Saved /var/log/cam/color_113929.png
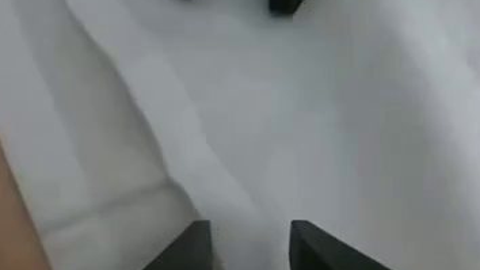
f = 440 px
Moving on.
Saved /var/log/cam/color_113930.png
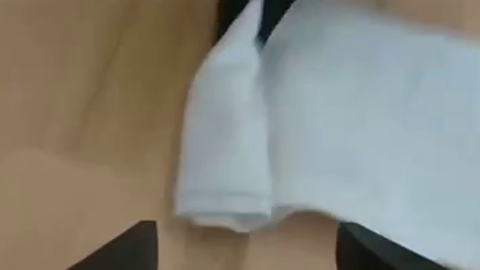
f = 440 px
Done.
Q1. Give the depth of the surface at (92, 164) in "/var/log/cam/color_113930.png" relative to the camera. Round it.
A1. About 6 inches from the camera.

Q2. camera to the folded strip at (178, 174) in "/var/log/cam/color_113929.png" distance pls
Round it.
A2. Its depth is about 4 inches.

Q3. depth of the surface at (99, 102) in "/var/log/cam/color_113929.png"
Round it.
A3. The depth is 4 inches.

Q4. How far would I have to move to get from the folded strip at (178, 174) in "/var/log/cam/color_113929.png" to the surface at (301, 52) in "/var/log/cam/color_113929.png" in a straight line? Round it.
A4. About 2 inches apart.

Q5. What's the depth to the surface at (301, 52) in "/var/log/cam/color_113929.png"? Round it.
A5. Roughly 6 inches from the viewpoint.

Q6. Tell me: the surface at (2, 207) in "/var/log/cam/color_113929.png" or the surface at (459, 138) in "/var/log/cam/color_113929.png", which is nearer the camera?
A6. That would be the surface at (2, 207) in "/var/log/cam/color_113929.png".

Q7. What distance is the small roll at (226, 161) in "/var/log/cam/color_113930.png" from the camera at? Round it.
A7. Looks like 6 inches.

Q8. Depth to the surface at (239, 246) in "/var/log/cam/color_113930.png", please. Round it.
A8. The surface at (239, 246) in "/var/log/cam/color_113930.png" sits about 6 inches away.

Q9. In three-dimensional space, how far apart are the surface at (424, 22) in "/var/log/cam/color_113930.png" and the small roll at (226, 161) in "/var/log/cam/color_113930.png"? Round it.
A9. 6 inches or so.

